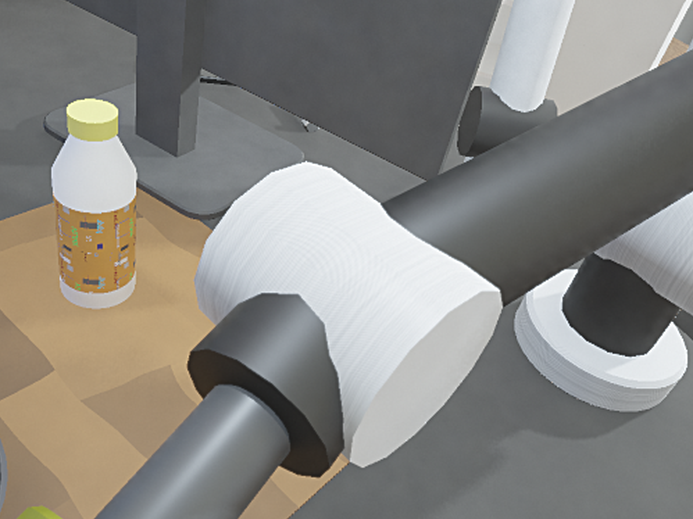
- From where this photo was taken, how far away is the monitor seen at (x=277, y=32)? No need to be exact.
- 53 cm
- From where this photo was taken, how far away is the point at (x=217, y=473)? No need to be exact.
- 24 cm
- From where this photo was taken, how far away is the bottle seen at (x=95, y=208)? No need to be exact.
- 42 cm
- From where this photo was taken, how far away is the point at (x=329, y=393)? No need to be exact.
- 26 cm
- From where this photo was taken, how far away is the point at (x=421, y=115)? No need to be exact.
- 50 cm
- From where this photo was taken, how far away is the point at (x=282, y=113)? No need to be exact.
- 77 cm
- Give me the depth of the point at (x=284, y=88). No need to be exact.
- 56 cm
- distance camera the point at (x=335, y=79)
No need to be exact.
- 53 cm
